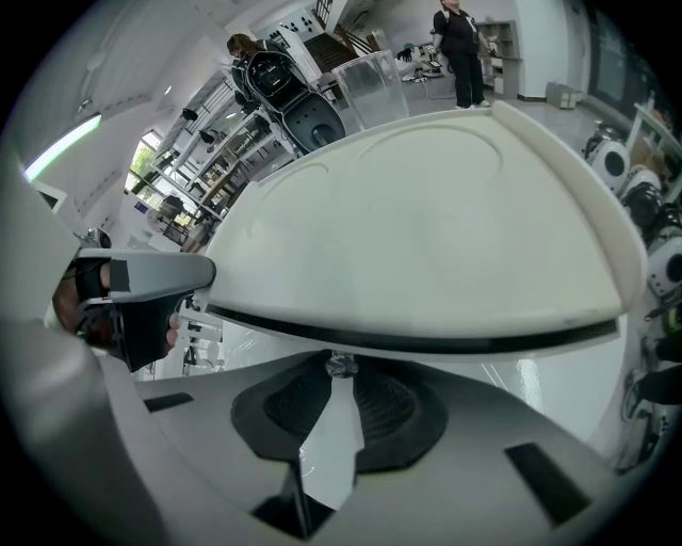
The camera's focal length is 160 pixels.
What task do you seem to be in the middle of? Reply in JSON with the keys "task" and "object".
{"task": "handling or holding an object", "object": "large off-white panel with a dark strip along its near edge"}
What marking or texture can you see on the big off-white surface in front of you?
It is mostly smooth, with faint curved outlines on its surface.
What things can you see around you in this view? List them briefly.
I can see a large off-white panel, a grey gripper, a hand, people, shelving, a clear bin, a lit ceiling light and several white-and-black devices on the right.
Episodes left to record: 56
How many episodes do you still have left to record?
There are 56 episodes left to record.
Depth ordering question: the point located at <342, 365> in front of the point at <303, 323> relative to the camera? (yes/no)
No.
